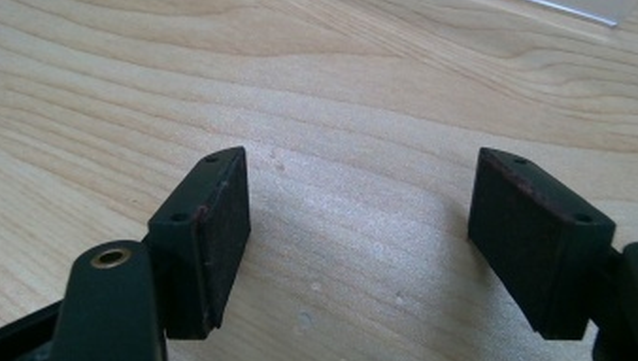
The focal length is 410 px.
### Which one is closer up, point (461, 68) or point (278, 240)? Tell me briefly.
The nearer to the camera, of point (461, 68) and point (278, 240), is point (278, 240).

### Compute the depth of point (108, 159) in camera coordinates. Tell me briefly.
The camera sees point (108, 159) at a depth of 0.119 m.

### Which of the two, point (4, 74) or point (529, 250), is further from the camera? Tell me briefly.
When point (4, 74) and point (529, 250) are compared by camera distance, the farther is point (4, 74).

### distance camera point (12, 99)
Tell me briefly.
The z-distance from the camera to point (12, 99) is 0.129 m.

